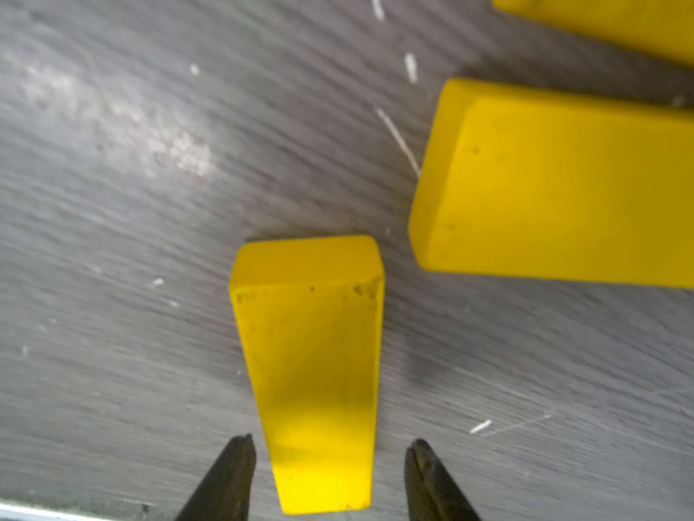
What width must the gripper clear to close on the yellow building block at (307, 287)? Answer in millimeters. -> 27 millimeters
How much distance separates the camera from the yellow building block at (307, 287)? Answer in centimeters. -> 6.4 centimeters
